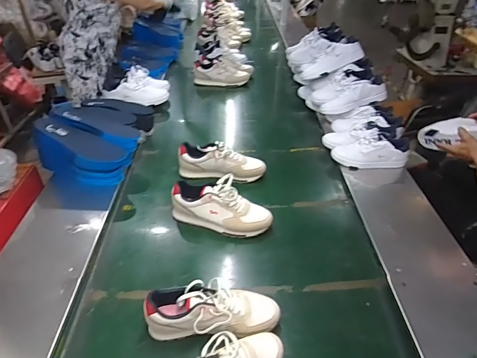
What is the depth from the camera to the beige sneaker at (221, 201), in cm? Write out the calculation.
Opposite edges: (171, 188), (273, 218)
Real span across the line of sight ≈ 31.8 cm
Span in the image = √((273 − 171)² + (218 − 188)²) = 106 px
Focal length ≈ 330 px
Depth = focal length × real span ÷ span in the image = 330 × 31.8 ÷ 106 = 99.0 cm
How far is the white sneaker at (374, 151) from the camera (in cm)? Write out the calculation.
Opposite edges: (330, 151), (409, 151)
Real span across the line of sight ≈ 29.1 cm
Span in the image = 409 − 330 = 79 px
Depth = focal length × real span ÷ span in the image = 330 × 29.1 ÷ 79 = 121.6 cm
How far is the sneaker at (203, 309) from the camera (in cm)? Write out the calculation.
Opposite edges: (143, 313), (278, 305)
Real span across the line of sight ≈ 29.9 cm
Span in the image = √((278 − 143)² + (313 − 305)²) = 135 px
Depth = focal length × real span ÷ span in the image = 330 × 29.9 ÷ 135 = 73.1 cm
